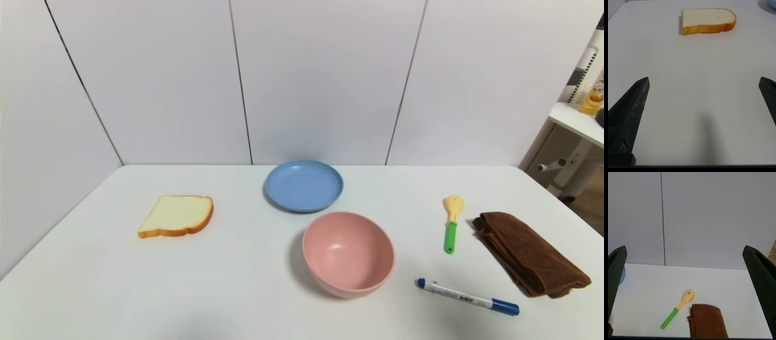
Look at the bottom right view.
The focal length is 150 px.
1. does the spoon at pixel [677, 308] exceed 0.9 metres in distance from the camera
no
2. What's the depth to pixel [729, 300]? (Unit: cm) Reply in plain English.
The z-distance from the camera to pixel [729, 300] is 55.4 centimetres.
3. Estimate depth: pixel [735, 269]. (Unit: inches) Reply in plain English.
The camera sees pixel [735, 269] at a depth of 27.1 inches.
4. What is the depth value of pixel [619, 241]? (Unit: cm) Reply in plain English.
Pixel [619, 241] appears at a camera distance of 59.2 centimetres.
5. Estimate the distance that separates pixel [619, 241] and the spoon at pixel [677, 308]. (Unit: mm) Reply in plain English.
Measured point to point, pixel [619, 241] and the spoon at pixel [677, 308] are 358 millimetres apart.
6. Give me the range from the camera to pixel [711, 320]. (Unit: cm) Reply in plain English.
Pixel [711, 320] appears at a camera distance of 43.8 centimetres.
